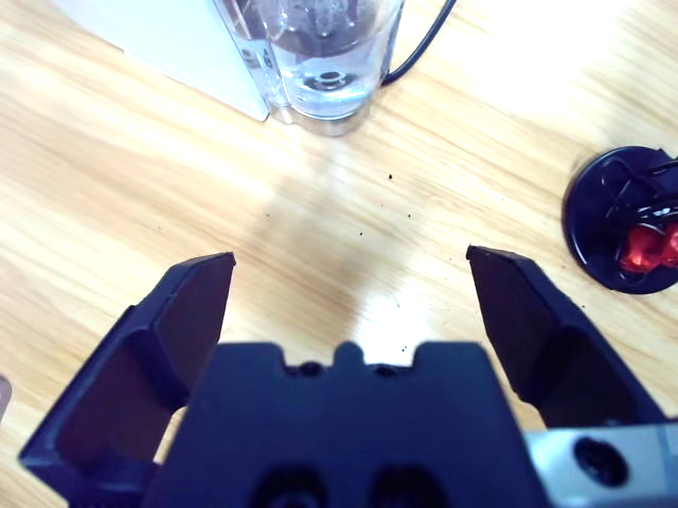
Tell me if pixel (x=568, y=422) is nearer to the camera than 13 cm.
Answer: Yes
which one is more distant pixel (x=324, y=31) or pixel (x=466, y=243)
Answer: Pixel (x=466, y=243)
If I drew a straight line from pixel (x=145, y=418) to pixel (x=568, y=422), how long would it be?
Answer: 10.1 cm
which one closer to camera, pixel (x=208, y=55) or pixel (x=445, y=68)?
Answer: Pixel (x=208, y=55)
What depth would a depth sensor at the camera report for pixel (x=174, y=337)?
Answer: 7.9 cm
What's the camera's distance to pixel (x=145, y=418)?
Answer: 7.4 cm
